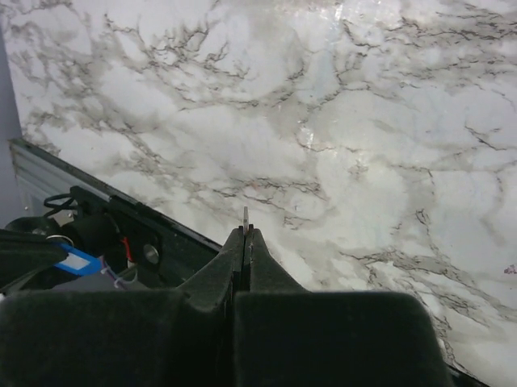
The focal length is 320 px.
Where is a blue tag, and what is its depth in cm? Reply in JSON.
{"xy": [79, 264], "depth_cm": 24.0}
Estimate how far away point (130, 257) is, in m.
0.478
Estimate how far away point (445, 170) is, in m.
0.229
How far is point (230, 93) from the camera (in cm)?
30.2
